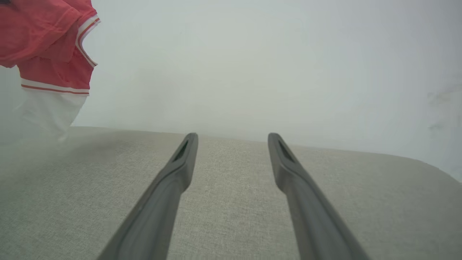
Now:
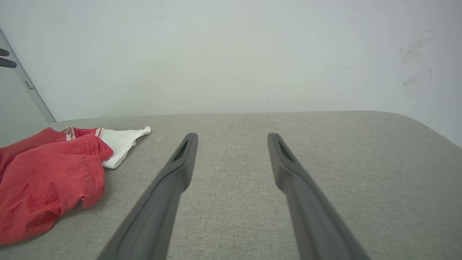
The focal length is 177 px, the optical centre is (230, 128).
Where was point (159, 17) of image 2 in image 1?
[184, 36]
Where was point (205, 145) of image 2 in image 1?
[217, 179]
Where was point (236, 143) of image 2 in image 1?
[251, 181]
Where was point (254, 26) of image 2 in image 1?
[278, 55]
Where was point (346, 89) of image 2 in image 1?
[368, 127]
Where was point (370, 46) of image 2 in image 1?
[397, 86]
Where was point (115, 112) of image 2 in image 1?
[126, 122]
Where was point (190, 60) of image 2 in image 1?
[209, 81]
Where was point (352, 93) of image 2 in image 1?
[374, 132]
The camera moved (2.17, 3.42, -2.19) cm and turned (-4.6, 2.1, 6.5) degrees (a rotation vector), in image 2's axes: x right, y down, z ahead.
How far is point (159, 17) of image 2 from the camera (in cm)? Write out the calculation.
In image 1: (184, 36)
Lens distortion: small
Corrected for the turn = (184, 36) rotated by (4.6, -2.1, -6.5) degrees = (163, 23)
Parallax in y = 23 - 17 = 6 px, too small to triangulate
Depth ~ 53.1 cm
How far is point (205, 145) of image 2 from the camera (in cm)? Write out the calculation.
In image 1: (217, 179)
Lens distortion: small
Corrected for the turn = (217, 179) rotated by (4.6, -2.1, -6.5) degrees = (216, 166)
Parallax in y = 166 - 145 = 21 px
Pixels from centre = 166 - 128 = 38 px
Depth = (focal length * move down - pixels from centre * move ahead) / parallax = (177 * 3.42 - 38 * (-2.19)) / 21 = (605.34 - (-83.22)) / 21 = 688.56 / 21 = 32.8 cm
